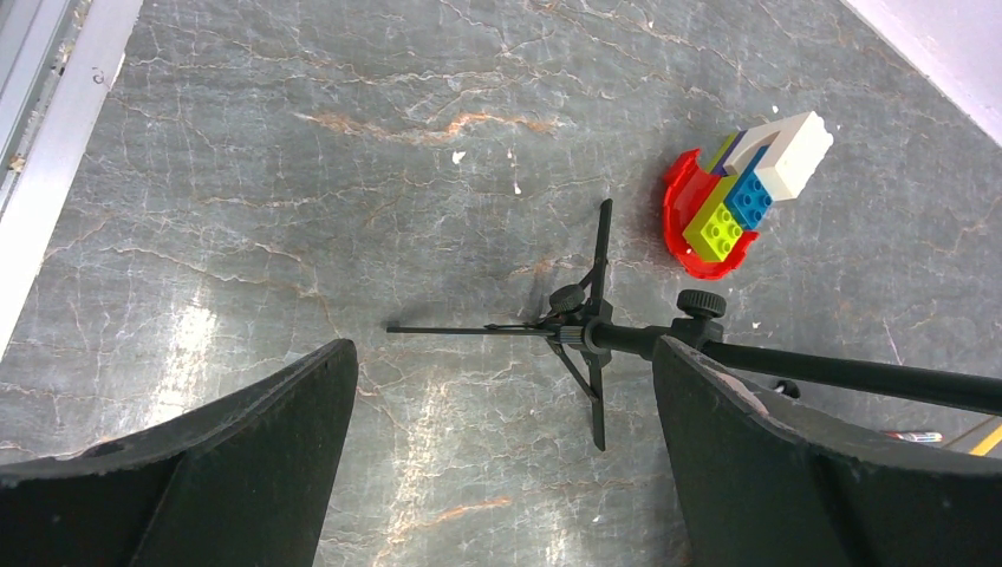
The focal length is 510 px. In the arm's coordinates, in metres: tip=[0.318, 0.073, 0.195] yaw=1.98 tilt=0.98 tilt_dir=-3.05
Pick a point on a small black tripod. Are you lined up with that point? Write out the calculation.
Small black tripod: at (576, 325)
Spot straight below the gripper: (377, 323)
Error right in the picture ≈ 0.103 m
Error up in the picture ≈ -0.001 m
Picture right, in the arm's axes = (cos(yaw), sin(yaw)) = (cos(1.98), sin(1.98)) = (-0.398, 0.917)
Picture up, in the arm's axes = (-sin(yaw), cos(yaw)) = (-0.917, -0.398)
Move = error right * picture right + error up * picture up = 0.103 * (-0.398, 0.917) + (-0.001) * (-0.917, -0.398) = (-0.040, 0.095) m
Target = tip + move = (0.318, 0.073) + (-0.040, 0.095) = (0.278, 0.168) m
Length of the move = sqrt((-0.040)^2 + 0.095^2) = 0.103 m
Lined up (within 0.02 m)? 0.103 >= 0.02, so no
